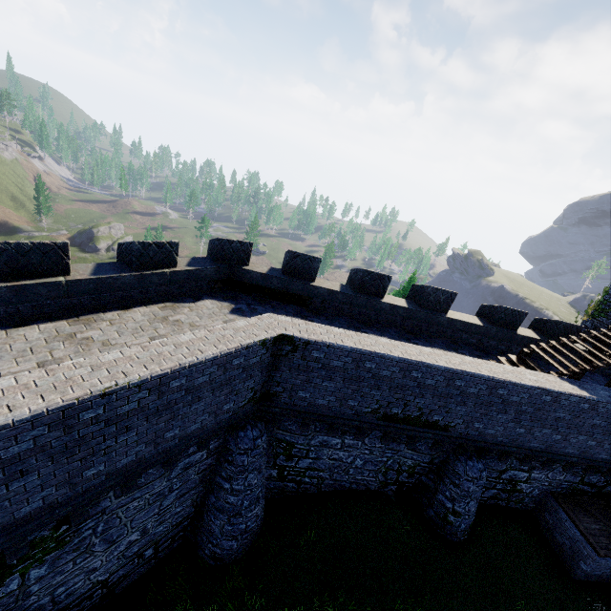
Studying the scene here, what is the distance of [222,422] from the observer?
26.9 ft

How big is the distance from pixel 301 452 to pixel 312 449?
43cm

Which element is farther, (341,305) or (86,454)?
(341,305)

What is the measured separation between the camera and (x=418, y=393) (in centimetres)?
947

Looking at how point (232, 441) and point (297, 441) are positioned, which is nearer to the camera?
point (232, 441)

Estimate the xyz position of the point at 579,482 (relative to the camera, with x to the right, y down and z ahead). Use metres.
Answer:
(11.50, 7.45, 12.84)

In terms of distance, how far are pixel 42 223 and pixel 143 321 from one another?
315ft

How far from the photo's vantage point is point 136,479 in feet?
23.0

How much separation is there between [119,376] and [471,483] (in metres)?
12.1

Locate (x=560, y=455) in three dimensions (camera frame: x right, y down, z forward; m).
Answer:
(9.54, 5.62, 11.41)

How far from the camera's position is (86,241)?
240 feet

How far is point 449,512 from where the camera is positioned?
1138 centimetres

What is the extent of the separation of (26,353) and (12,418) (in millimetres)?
3028

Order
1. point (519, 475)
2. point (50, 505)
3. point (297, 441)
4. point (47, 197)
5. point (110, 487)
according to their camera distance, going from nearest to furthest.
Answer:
point (50, 505), point (110, 487), point (297, 441), point (519, 475), point (47, 197)

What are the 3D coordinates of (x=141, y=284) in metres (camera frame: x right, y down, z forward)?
(-4.91, -0.64, 9.16)

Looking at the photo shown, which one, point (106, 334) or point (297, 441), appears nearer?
point (106, 334)

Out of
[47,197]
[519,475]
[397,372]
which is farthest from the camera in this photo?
[47,197]

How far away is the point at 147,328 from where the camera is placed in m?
8.48

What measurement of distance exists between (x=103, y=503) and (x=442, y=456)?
432 inches

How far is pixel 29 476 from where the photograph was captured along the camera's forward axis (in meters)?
4.89

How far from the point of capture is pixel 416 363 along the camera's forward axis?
29.3 ft

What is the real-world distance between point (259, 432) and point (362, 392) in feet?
11.9

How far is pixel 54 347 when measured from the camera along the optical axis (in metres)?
6.96
